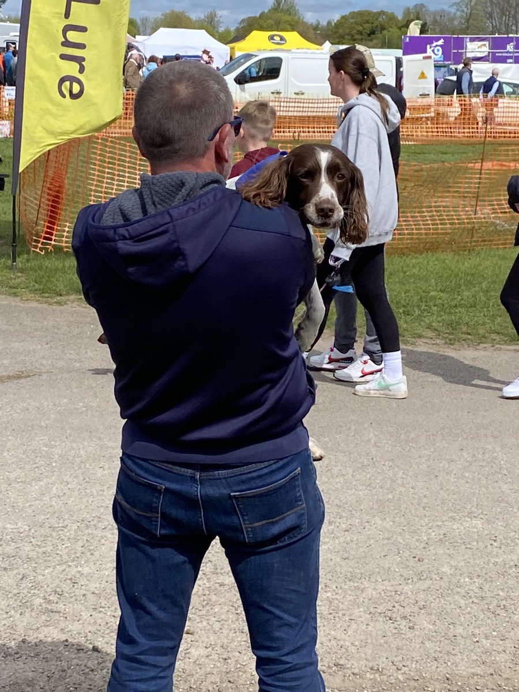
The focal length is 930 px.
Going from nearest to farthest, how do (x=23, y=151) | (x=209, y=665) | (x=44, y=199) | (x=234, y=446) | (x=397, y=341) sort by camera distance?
(x=234, y=446) → (x=209, y=665) → (x=397, y=341) → (x=23, y=151) → (x=44, y=199)

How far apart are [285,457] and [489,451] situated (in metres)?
3.23

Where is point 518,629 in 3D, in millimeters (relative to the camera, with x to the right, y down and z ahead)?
(907, 992, 3246)

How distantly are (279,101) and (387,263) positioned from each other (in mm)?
14065

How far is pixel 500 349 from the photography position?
719 centimetres

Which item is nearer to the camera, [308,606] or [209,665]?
[308,606]

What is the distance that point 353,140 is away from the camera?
544cm

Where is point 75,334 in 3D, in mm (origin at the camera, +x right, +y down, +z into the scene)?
(-1440, -93, 7270)

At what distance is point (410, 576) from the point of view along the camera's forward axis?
3.58m

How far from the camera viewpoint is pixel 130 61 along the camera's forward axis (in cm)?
1891

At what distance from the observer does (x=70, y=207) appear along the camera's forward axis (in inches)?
427

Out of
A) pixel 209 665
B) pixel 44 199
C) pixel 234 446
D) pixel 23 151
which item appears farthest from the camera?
pixel 44 199

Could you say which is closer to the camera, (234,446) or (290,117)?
(234,446)

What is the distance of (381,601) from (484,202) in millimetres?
10089

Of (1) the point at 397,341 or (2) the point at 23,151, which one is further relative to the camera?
(2) the point at 23,151

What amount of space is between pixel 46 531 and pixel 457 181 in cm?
1017

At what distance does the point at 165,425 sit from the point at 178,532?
0.81ft

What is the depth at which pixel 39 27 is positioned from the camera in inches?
326

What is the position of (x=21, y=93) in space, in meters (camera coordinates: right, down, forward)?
(-2.13, -2.26, 8.29)

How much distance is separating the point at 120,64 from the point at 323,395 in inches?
163

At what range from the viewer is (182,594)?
2.08 m

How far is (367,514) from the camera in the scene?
4.13m

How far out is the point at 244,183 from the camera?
2092mm
